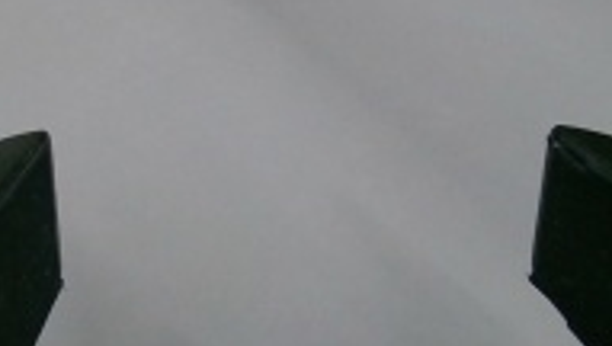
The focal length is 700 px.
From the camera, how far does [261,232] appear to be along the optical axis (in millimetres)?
162

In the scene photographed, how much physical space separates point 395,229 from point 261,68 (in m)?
0.060

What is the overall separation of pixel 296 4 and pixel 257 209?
0.084 m

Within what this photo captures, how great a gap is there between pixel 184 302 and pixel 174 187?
30 mm

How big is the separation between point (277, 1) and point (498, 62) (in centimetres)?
7.4

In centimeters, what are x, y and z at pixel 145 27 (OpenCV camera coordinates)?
(-4.6, -4.2, 19.5)

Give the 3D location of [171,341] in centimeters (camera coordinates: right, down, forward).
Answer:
(-2.7, 3.3, 13.9)

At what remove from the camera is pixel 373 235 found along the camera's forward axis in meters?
0.171

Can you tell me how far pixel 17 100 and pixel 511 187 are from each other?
0.130m

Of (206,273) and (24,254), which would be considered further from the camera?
(206,273)

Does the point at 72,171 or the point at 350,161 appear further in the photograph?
the point at 350,161

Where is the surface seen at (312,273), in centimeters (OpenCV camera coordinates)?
(0.1, 2.2, 15.9)

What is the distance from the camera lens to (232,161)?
17.2 cm

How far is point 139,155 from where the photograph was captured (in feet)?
0.543

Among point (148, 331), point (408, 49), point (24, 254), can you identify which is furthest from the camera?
point (408, 49)

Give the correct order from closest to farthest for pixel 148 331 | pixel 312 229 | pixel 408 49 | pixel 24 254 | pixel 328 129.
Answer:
1. pixel 24 254
2. pixel 148 331
3. pixel 312 229
4. pixel 328 129
5. pixel 408 49

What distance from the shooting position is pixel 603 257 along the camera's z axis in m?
0.089

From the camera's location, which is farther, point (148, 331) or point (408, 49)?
point (408, 49)

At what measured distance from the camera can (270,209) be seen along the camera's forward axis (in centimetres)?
16.6

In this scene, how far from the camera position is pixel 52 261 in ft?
0.300

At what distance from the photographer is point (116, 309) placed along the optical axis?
5.49 inches

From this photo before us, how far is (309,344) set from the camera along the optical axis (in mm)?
147

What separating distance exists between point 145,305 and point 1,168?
0.221 feet
